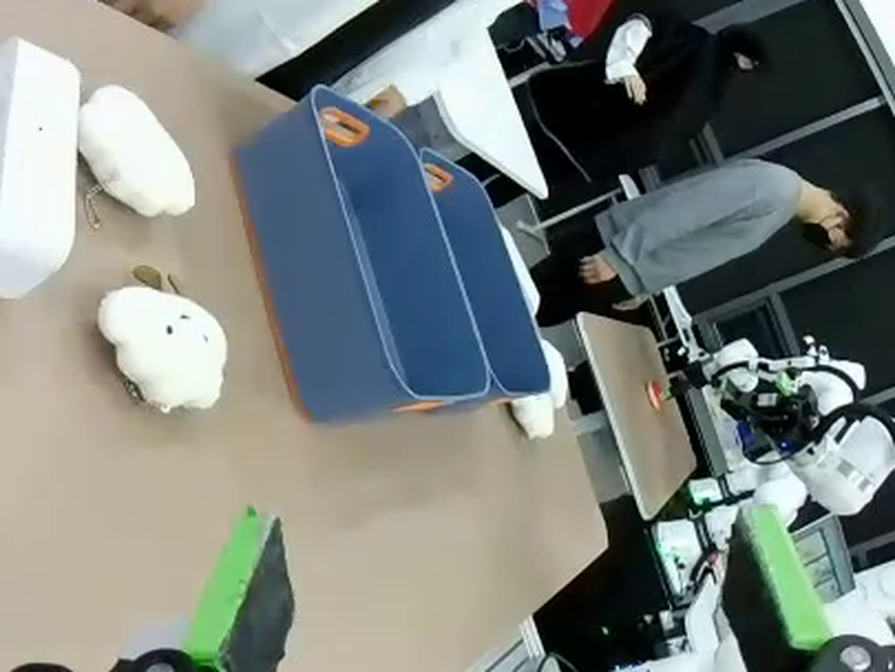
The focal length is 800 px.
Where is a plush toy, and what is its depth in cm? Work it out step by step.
Location: (171, 343)
Endpoints: (162, 292), (162, 410)
Span in the image = 410 − 292 = 118 px
Real span ≈ 7.1 cm
Depth = focal length × real span ÷ span in the image = 800 × 7.1 ÷ 118 = 48.1 cm
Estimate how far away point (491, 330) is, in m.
0.962
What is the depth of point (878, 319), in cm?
453.3
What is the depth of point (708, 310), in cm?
499.1
